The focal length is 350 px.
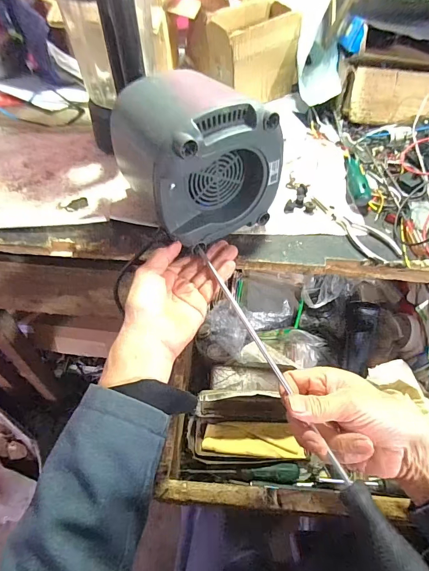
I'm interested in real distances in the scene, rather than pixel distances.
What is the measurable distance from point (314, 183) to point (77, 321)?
660 millimetres

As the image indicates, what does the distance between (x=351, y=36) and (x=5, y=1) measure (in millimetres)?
637

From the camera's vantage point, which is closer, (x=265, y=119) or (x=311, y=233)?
(x=265, y=119)

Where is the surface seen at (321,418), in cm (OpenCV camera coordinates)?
(9.2, 11.3, 29.8)

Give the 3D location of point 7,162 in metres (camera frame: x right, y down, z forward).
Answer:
(-0.352, -0.209, 0.593)

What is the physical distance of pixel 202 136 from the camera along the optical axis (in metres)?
0.343

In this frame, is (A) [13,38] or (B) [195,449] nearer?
(B) [195,449]

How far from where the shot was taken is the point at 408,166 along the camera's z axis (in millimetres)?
544

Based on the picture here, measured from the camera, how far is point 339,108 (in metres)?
0.648

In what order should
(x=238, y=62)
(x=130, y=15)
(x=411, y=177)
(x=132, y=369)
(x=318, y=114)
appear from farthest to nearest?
(x=318, y=114) → (x=238, y=62) → (x=411, y=177) → (x=130, y=15) → (x=132, y=369)

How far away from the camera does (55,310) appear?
25.20 inches

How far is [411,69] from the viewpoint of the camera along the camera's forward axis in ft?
1.930

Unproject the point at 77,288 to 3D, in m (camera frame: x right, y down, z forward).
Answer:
(-0.221, 0.004, 0.562)

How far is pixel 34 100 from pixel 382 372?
0.799 metres

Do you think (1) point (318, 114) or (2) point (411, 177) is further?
(1) point (318, 114)

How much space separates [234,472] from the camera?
18.04 inches

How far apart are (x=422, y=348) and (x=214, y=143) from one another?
41.6cm

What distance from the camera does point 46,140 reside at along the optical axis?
2.083 feet

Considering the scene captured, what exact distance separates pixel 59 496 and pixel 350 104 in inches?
27.40

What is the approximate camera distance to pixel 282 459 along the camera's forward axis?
46.1cm

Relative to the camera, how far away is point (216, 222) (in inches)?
16.73

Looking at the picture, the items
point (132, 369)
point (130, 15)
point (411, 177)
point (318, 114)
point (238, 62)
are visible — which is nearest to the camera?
point (132, 369)

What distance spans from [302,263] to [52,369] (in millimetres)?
820
